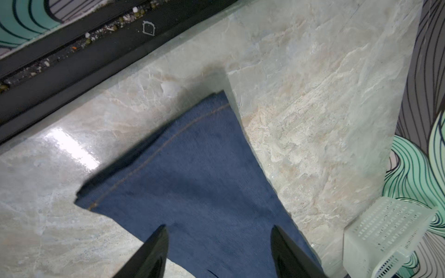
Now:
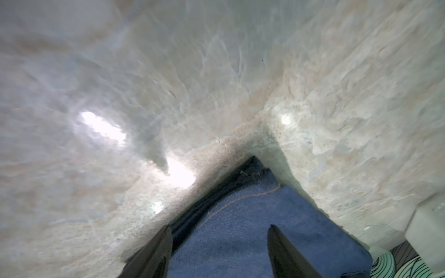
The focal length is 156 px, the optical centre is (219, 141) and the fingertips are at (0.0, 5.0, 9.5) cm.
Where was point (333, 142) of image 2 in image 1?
[282, 155]
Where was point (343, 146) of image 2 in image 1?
[287, 160]
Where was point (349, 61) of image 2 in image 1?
[286, 112]
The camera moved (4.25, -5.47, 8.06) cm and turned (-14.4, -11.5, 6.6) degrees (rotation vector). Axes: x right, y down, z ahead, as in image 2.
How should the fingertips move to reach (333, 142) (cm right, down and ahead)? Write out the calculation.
In image 1: (282, 155)
Lens distortion: small
Corrected for the turn = (282, 155) rotated by (14.4, 11.5, -6.6) degrees = (323, 104)
Shift in y = 104 - 142 = -38 px
Pixels from centre = 104 - 141 = -37 px
Depth = (focal length × move down - pixels from centre × move ahead) / shift = (156 × (-5.47) - (-37) × 8.06) / (-38) = (-853.32 - (-298.22)) / (-38) = -555.1 / (-38) = 14.6 cm
Right of the camera = (x - centre x) × depth / focal length = (333 - 219) × 14.6 / 156 = 10.7 cm
Down from the camera = (y - centre y) × depth / focal length = (142 - 141) × 14.6 / 156 = 0.1 cm
Offset = (right, down, depth) - fingertips = (10.7, 0.1, 14.6) - (0.0, 5.0, 9.5) = (10.7, -4.9, 5.1) cm
Between the fingers? no
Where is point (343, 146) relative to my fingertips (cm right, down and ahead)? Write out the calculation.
In image 1: (287, 160)
Lens distortion: small
Corrected for the turn = (287, 160) rotated by (14.4, 11.5, -6.6) degrees = (329, 109)
Shift in y = 109 - 146 = -37 px
Pixels from centre = 109 - 141 = -32 px
Depth = (focal length × move down - pixels from centre × move ahead) / shift = (156 × (-5.47) - (-32) × 8.06) / (-37) = (-853.32 - (-257.92)) / (-37) = -595.4 / (-37) = 16.1 cm
Right of the camera = (x - centre x) × depth / focal length = (343 - 219) × 16.1 / 156 = 12.8 cm
Down from the camera = (y - centre y) × depth / focal length = (146 - 141) × 16.1 / 156 = 0.5 cm
Offset = (right, down, depth) - fingertips = (12.8, 0.5, 16.1) - (0.0, 5.0, 9.5) = (12.8, -4.5, 6.6) cm
Between the fingers? no
